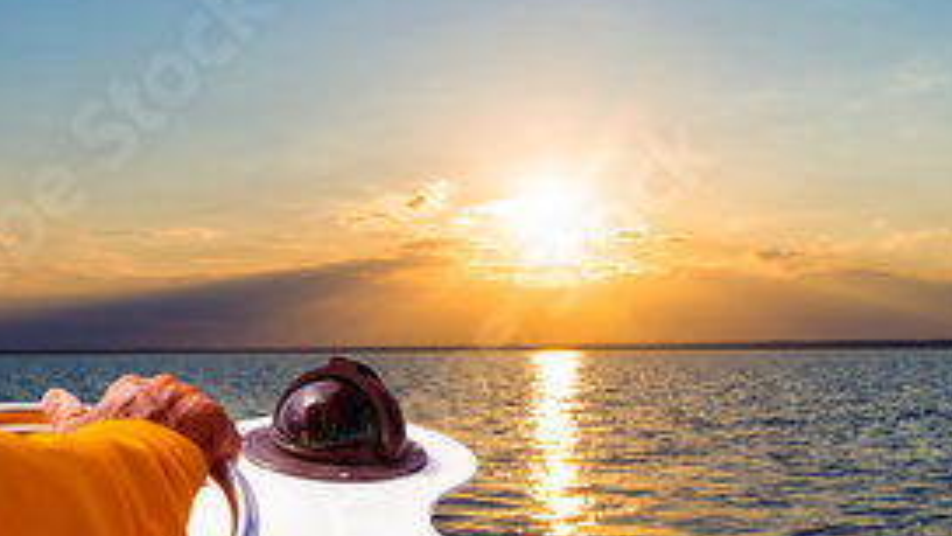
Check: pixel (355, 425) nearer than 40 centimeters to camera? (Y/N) N
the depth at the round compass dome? around 99 centimeters
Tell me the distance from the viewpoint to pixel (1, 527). around 46 centimeters
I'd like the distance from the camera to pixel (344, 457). around 99 centimeters
